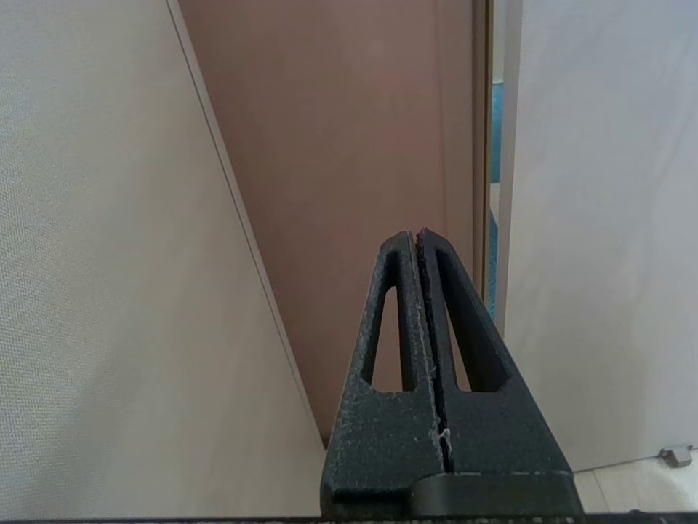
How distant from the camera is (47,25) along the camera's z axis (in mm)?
249

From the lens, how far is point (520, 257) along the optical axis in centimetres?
52.8

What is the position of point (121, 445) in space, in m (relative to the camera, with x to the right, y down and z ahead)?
(-0.123, 0.100, 0.260)

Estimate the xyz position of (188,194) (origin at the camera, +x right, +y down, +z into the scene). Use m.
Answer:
(-0.130, -0.055, 0.391)

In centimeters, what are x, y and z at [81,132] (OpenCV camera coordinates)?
(-14.5, -7.0, 26.3)

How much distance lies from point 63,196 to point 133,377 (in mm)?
108

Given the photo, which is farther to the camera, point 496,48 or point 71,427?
point 496,48

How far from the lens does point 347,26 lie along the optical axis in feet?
1.684

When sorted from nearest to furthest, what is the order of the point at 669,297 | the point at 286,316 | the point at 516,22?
the point at 516,22 < the point at 669,297 < the point at 286,316

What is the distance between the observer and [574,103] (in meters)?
0.429

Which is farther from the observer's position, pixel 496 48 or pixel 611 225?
pixel 611 225

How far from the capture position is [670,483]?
29.33 inches

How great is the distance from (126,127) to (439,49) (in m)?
0.356

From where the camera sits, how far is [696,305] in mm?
580

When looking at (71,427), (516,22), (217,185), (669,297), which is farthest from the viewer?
(669,297)

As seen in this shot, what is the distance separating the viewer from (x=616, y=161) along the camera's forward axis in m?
0.462

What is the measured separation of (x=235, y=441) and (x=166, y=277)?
0.171 meters

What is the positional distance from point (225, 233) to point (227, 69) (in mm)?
202

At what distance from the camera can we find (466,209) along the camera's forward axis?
1.987 feet

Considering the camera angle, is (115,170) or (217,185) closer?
(115,170)

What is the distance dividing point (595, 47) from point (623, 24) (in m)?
0.027

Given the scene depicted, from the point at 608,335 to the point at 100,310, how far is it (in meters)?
0.593

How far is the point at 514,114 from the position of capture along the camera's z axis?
17.20 inches
